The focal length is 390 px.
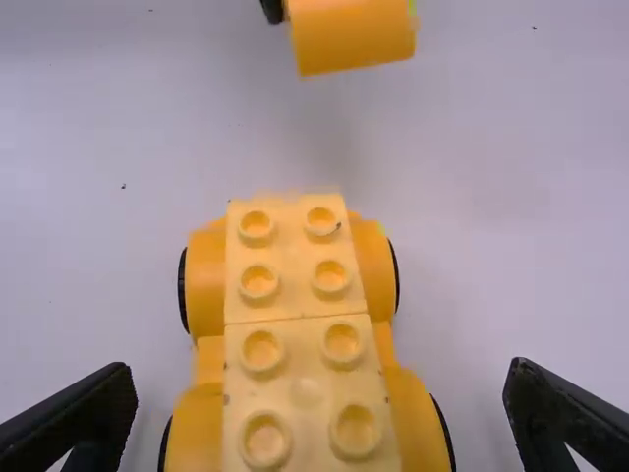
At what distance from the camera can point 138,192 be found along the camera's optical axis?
0.517 ft

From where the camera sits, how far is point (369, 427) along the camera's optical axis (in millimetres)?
71

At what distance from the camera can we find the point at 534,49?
0.831 ft

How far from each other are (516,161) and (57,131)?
21.6cm

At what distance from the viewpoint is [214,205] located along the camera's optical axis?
15.5 centimetres

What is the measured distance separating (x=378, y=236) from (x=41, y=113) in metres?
0.181

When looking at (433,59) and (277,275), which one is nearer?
(277,275)

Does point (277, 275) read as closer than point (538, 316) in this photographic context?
Yes

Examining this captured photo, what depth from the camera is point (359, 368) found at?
0.254ft

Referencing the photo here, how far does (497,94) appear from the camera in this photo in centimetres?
21.6

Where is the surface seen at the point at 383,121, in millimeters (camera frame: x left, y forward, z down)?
(-34, 195, -60)

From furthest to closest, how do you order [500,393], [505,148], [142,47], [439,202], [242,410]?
[142,47] → [505,148] → [439,202] → [500,393] → [242,410]

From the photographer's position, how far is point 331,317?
85 millimetres

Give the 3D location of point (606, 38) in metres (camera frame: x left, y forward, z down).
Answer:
(-0.205, 0.269, -0.142)

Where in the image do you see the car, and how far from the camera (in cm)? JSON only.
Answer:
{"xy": [296, 344], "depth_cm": 8.0}

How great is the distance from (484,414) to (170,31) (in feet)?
0.875

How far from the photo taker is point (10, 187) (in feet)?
0.512

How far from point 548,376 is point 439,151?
12.5 cm
